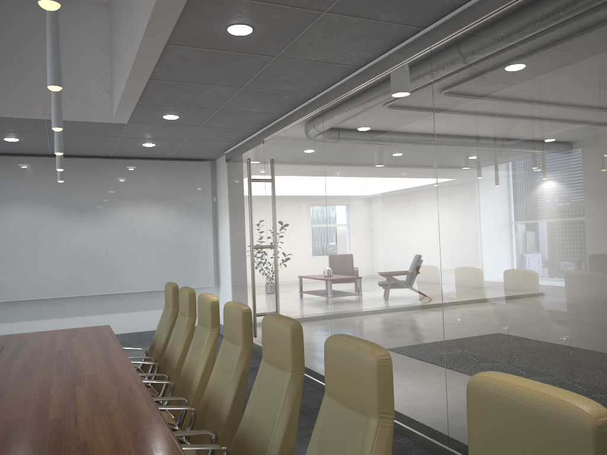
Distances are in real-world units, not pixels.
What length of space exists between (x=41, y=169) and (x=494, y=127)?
319 inches

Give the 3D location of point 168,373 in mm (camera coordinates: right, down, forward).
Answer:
(-1257, 1357, 4880)

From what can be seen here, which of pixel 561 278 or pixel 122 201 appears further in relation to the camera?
pixel 122 201

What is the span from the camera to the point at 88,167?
9.53 meters

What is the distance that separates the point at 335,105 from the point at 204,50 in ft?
5.75

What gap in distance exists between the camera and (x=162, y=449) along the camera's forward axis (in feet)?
7.72

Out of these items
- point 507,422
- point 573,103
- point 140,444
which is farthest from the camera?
point 573,103

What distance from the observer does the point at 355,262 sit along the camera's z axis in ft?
18.1

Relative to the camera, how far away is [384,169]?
499 cm

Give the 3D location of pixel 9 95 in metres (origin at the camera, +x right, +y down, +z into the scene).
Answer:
(-3.58, -1.61, 6.41)

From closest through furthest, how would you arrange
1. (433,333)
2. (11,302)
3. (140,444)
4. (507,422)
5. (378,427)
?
(507,422)
(378,427)
(140,444)
(433,333)
(11,302)

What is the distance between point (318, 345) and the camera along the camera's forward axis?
6.39 meters

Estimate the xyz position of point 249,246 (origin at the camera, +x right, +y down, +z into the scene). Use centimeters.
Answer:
(-90, 31, 871)

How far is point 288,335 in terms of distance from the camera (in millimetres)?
2637

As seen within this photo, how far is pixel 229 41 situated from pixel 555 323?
3.28 meters

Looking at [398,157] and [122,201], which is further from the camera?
[122,201]

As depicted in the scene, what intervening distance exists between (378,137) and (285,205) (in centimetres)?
245

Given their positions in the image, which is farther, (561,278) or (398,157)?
(398,157)

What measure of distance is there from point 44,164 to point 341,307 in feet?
20.8

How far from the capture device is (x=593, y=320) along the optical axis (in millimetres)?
3047

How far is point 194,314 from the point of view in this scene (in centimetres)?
483

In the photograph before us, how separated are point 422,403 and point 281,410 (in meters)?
2.34

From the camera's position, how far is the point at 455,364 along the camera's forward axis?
4.14 meters
